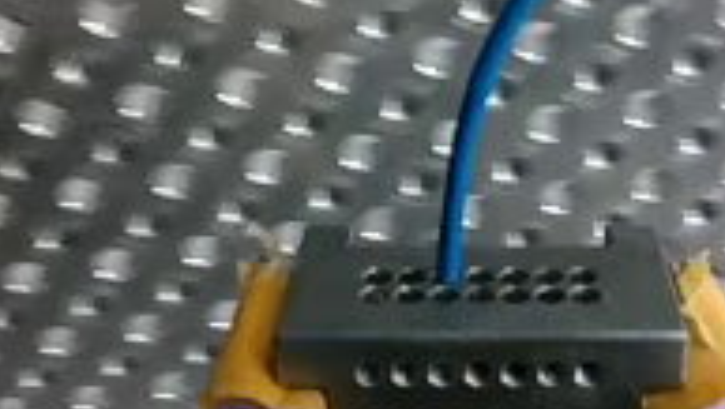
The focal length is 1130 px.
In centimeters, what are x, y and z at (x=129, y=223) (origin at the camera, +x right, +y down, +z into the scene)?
(-5.0, 0.4, 25.2)

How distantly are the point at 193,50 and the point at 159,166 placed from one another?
29 millimetres

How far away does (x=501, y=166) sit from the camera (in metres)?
0.243

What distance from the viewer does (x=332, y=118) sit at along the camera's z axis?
0.765 ft

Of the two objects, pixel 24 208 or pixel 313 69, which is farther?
pixel 24 208

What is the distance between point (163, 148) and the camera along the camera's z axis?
23.9 cm

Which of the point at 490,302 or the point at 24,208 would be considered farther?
the point at 24,208

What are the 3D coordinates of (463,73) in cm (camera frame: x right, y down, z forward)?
(2.0, -2.6, 22.5)

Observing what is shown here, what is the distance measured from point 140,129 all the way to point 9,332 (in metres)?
0.068

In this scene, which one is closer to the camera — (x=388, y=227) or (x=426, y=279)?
(x=426, y=279)

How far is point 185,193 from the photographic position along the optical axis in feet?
0.810

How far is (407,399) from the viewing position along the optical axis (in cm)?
11.8

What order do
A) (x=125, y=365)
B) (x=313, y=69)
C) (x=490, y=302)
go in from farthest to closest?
(x=125, y=365), (x=313, y=69), (x=490, y=302)

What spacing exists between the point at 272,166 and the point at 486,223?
4.9 centimetres

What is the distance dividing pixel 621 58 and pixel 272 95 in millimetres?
71

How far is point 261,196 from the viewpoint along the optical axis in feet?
0.809

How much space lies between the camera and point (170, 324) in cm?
27.1

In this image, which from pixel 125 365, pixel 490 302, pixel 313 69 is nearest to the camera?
pixel 490 302

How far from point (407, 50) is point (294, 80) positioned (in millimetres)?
24

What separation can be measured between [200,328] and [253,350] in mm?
153

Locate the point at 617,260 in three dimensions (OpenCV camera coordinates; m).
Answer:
(0.028, 0.006, 0.122)

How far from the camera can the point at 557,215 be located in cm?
24.8

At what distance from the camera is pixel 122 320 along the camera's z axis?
0.270 m
